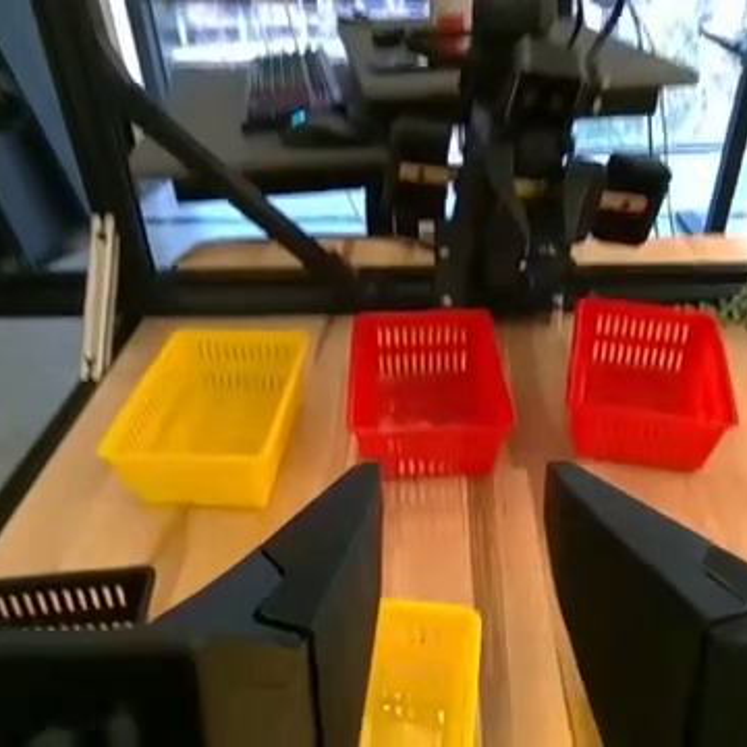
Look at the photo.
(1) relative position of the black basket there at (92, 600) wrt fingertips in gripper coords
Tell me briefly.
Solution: Travel 7.0 inches left, 7.1 inches down and 7.6 inches forward.
